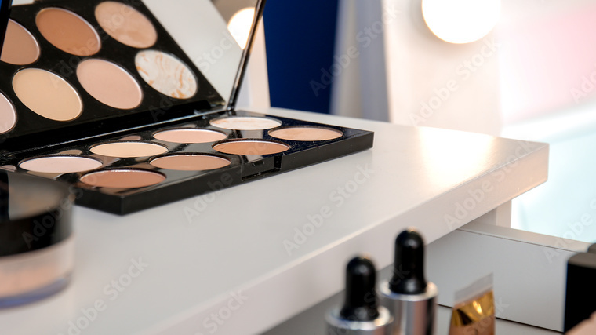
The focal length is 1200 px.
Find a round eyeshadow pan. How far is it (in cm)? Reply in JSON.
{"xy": [123, 179], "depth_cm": 43.7}
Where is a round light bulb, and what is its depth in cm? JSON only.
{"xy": [461, 5], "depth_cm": 68.4}
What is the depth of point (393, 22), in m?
0.687
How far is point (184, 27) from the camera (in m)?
0.522
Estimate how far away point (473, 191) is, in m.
0.460
